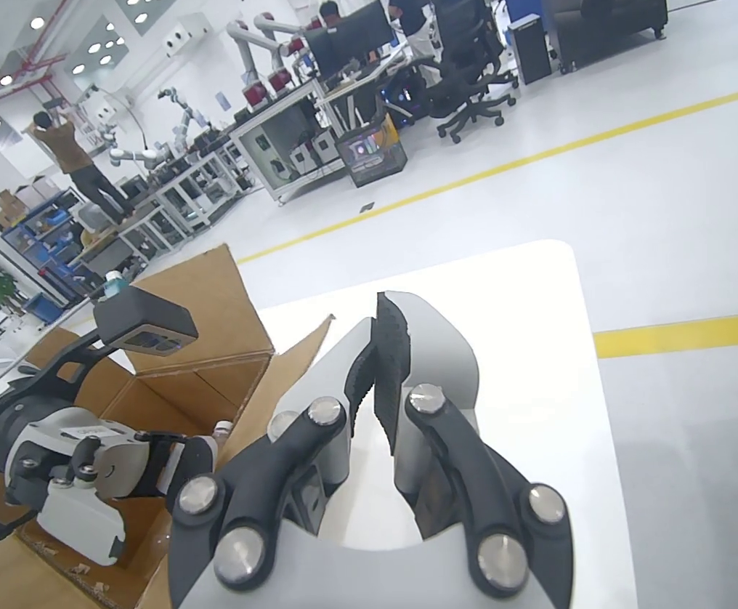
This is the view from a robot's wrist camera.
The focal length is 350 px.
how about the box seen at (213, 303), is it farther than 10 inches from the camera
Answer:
yep
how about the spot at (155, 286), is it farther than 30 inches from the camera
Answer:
nope
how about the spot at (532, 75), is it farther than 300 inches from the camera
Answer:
nope
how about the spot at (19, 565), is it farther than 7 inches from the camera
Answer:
yep
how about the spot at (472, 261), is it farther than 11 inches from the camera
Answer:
yep
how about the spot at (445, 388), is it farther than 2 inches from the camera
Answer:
yep
